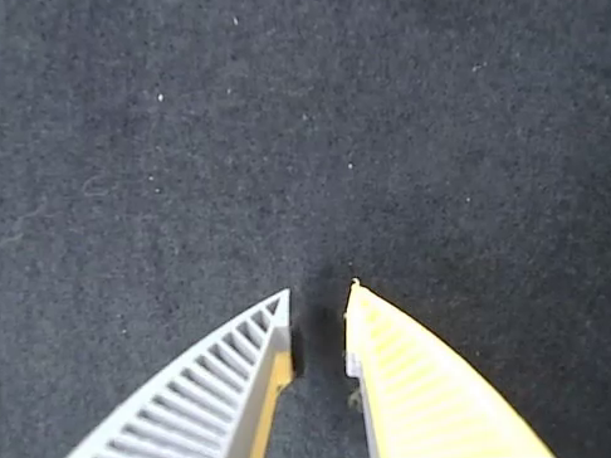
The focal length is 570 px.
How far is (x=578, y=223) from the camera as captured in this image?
11.3 centimetres

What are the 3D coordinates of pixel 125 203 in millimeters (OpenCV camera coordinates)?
(-40, -6, 129)

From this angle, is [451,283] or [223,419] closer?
[223,419]

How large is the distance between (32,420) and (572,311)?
12.4cm

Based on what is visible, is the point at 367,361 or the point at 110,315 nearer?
the point at 367,361

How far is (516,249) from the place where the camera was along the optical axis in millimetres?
116

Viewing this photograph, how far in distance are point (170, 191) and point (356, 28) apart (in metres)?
0.053

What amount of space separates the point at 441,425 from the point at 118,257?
0.081 meters

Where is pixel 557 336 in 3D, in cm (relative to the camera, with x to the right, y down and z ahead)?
(5.2, 2.2, 11.6)

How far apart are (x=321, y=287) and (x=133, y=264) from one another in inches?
1.68

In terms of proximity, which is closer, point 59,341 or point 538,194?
point 538,194

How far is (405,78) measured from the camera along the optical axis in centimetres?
11.6

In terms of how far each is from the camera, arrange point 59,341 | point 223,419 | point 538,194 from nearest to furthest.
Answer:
point 223,419 < point 538,194 < point 59,341

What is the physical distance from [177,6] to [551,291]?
0.323 feet

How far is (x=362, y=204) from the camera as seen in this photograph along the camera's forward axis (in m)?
0.120

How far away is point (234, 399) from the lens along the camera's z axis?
0.304ft

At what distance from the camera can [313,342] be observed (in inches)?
4.92

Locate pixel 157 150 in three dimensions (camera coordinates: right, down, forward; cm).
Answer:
(-3.2, -1.7, 12.7)

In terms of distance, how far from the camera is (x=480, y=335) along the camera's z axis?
11.9 cm

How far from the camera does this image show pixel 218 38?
122 mm

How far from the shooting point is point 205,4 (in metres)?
0.122

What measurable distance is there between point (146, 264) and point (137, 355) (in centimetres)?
2.1

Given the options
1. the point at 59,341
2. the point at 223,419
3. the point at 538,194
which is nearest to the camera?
the point at 223,419
